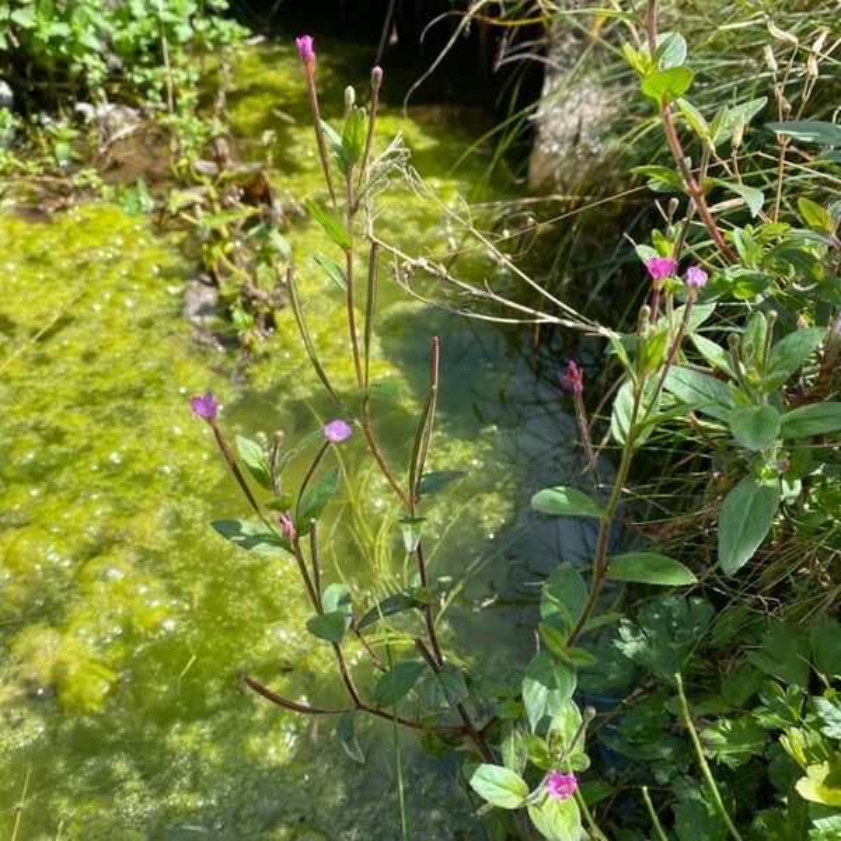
Is it the case that the point at x=167, y=660 lies farther from the camera than the green leaf located at x=744, y=522?
Yes.

Distance of the plant stem located at x=607, y=520 from the lens? Answer in a sentence.
The plant stem located at x=607, y=520 sits 76.6 cm from the camera.

Camera-to-point at x=481, y=624 range? Answer in a sentence.
The z-distance from the camera to the point at x=481, y=624 is 114.1 cm.

What's the distance to the point at x=557, y=687 from the camera position? Answer in a sentence.
Seen from the camera, the point at x=557, y=687 lies at a depth of 79.3 cm.

